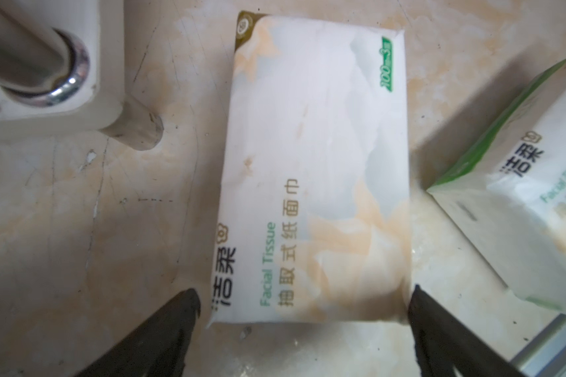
How far would the fingers have to move in a straight line to touch the white tissue pack near 312,259 in centimetres?
About 2.2 cm straight-line.
